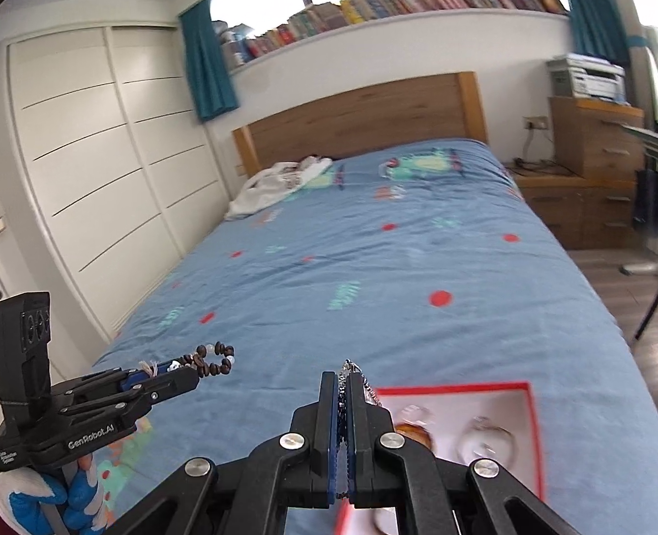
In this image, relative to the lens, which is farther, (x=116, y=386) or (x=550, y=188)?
(x=550, y=188)

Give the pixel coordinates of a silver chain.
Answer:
(371, 394)

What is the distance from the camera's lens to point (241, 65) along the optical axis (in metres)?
1.669

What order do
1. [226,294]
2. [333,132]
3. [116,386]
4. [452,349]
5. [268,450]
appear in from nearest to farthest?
[268,450] < [116,386] < [452,349] < [226,294] < [333,132]

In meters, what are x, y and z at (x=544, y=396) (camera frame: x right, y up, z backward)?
(0.275, -0.156, -0.288)

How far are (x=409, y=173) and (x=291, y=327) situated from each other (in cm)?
98.7

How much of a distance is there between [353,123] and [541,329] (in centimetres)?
161.4

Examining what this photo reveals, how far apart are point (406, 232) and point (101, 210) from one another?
1.407m

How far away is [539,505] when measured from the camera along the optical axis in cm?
4.0

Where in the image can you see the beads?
(214, 359)

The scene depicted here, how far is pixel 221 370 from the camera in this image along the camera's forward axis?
22.0 centimetres

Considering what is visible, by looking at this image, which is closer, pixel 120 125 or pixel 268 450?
pixel 268 450

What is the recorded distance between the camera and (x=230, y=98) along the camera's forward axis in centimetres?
175.7

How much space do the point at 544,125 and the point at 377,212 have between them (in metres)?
1.368

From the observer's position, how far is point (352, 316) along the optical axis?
22.31 inches

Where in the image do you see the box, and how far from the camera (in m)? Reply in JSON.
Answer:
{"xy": [533, 440], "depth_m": 0.236}

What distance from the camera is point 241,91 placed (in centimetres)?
178.4

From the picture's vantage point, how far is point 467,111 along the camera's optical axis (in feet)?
4.687

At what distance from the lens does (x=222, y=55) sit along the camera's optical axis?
164.9 centimetres

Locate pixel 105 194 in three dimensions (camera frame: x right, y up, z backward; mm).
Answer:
(-1129, 408, -1206)
